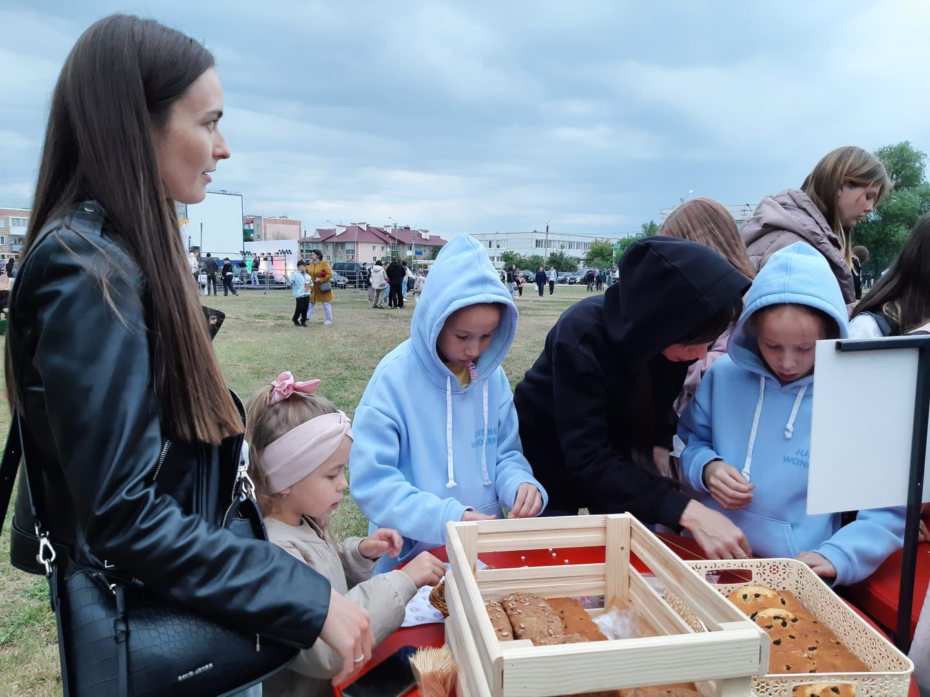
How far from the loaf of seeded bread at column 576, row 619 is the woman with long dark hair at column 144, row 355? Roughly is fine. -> 62 cm
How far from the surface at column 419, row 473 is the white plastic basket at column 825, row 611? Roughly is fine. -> 70 cm
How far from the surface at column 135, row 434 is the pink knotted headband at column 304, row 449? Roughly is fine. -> 53 cm
